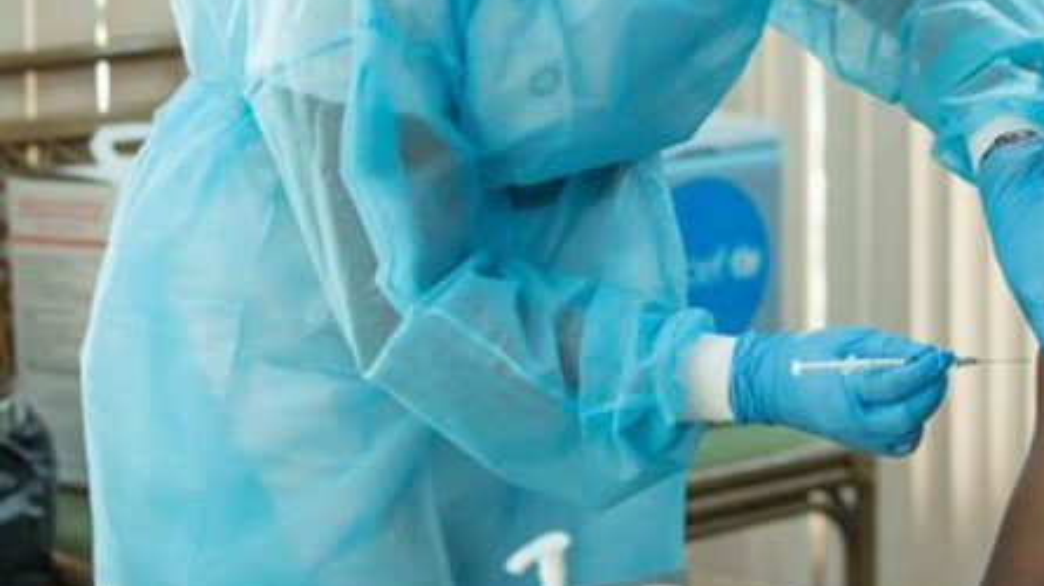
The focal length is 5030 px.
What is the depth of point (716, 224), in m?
5.394
